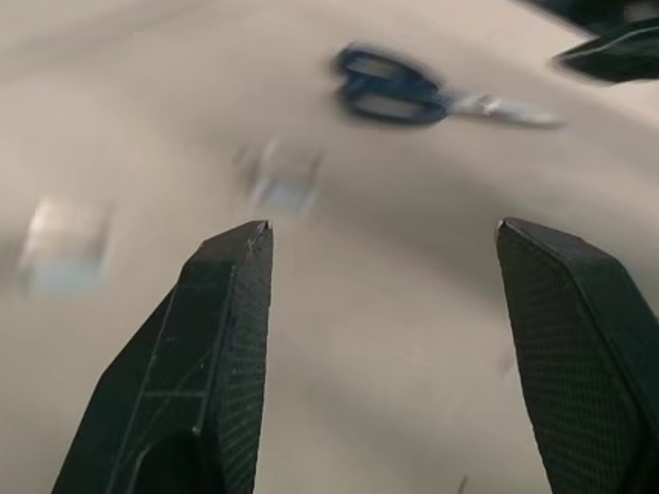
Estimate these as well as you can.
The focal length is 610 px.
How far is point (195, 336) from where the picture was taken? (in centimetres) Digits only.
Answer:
6.8
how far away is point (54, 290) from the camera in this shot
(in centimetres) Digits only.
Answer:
22.8
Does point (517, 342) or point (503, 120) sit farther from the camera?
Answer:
point (503, 120)
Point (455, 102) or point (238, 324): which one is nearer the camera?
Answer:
point (238, 324)
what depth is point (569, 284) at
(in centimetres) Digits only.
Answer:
7.4
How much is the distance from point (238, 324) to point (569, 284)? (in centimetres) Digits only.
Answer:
4.0
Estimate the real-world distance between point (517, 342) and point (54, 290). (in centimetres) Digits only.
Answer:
18.9
